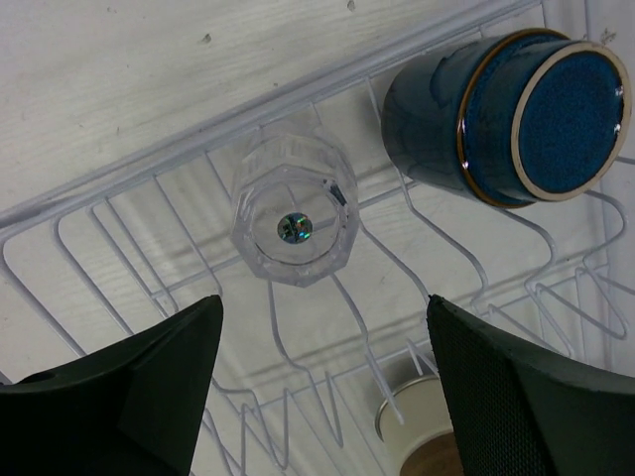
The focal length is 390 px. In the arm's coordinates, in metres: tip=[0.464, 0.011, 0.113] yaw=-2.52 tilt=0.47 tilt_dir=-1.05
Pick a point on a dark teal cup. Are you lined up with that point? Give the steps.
Dark teal cup: at (510, 121)
Where the gripper would land: (321, 282)
Offset right in the picture: about 0.060 m
Offset up in the picture: about 0.063 m
Picture right, in the arm's axes = (cos(yaw), sin(yaw)) = (cos(-2.52), sin(-2.52)) = (-0.813, -0.582)
Picture up, in the arm's axes = (-sin(yaw), cos(yaw)) = (0.582, -0.813)
Move = offset right * picture right + offset up * picture up = 0.060 * (-0.813, -0.582) + 0.063 * (0.582, -0.813) = (-0.012, -0.086) m
Goal = tip + move = (0.464, 0.011) + (-0.012, -0.086) = (0.452, -0.075) m
Length of the move = sqrt((-0.012)^2 + (-0.086)^2) = 0.087 m
Lined up (within 0.02 m)? 0.087 >= 0.02, so no
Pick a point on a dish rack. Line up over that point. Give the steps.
Dish rack: at (541, 270)
Where the gripper would land: (321, 282)
Offset right in the picture: about 0.157 m
Offset up in the picture: about -0.047 m, ignoring height (the point only appears above the landing spot because of the viewpoint)
Picture right, in the arm's axes = (cos(yaw), sin(yaw)) = (cos(-2.52), sin(-2.52)) = (-0.813, -0.582)
Picture up, in the arm's axes = (-sin(yaw), cos(yaw)) = (0.582, -0.813)
Move = offset right * picture right + offset up * picture up = 0.157 * (-0.813, -0.582) + (-0.047) * (0.582, -0.813) = (-0.155, -0.053) m
Goal = tip + move = (0.464, 0.011) + (-0.155, -0.053) = (0.309, -0.042) m
Length of the move = sqrt((-0.155)^2 + (-0.053)^2) = 0.164 m
Lined up before the move (within 0.02 m)? 0.164 >= 0.02, so no
